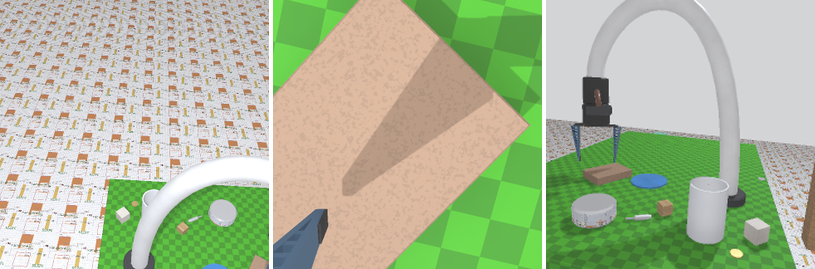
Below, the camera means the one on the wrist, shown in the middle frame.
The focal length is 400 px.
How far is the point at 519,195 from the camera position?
18.8 centimetres

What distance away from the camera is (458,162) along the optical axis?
0.16 m

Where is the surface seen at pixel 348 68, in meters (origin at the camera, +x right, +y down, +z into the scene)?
(-0.023, -0.026, 0.157)

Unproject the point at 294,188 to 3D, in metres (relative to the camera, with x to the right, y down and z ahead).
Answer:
(-0.046, 0.022, 0.163)

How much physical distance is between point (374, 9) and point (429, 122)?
0.159ft

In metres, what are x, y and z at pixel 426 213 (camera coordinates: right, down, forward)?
(0.008, 0.032, 0.166)

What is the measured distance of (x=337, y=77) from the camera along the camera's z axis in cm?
15.8

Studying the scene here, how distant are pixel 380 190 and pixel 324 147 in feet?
0.09

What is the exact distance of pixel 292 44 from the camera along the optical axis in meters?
0.18

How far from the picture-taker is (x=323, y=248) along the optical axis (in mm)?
167

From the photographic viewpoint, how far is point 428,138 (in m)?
0.16

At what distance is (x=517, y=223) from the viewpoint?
0.19 meters

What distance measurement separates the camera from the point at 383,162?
163 millimetres

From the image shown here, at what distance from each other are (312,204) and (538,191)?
102mm

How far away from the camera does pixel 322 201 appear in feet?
0.54
